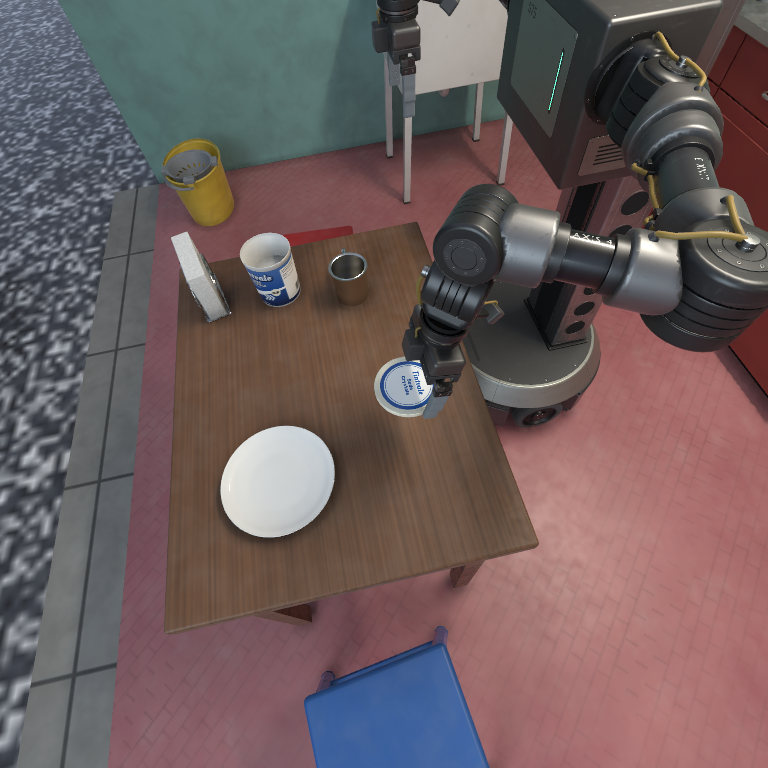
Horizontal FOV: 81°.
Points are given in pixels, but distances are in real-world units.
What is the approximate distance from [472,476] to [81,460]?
1.564m

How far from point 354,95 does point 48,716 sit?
9.175 ft

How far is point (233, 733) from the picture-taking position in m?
1.208

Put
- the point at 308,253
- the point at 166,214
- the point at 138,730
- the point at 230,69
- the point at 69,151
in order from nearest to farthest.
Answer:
1. the point at 308,253
2. the point at 138,730
3. the point at 230,69
4. the point at 166,214
5. the point at 69,151

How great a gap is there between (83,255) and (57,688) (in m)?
1.897

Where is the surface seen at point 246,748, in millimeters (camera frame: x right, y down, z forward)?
(-367, 972, 1190)

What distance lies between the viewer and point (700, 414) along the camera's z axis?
62.53 inches

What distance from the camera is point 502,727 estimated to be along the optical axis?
117.6 cm

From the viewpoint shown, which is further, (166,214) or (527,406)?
(166,214)

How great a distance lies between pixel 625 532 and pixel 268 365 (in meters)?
1.217

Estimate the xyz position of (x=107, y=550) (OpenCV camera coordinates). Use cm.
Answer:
(-92.0, 55.4, 148.4)

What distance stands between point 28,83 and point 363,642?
4375 mm

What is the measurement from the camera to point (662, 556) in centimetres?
136.0

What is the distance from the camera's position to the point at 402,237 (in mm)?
1091

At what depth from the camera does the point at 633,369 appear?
170.0 centimetres

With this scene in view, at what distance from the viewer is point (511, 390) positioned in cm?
142.0

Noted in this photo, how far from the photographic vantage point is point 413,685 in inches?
34.02

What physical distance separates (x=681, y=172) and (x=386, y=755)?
1.024m

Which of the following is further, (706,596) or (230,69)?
(230,69)

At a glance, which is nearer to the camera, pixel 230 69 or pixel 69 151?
pixel 230 69

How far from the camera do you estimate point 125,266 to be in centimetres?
218.9

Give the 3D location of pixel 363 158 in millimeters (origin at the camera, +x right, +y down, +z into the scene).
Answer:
(-115, -1270, 2514)

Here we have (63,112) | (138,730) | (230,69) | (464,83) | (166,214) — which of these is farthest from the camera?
(63,112)
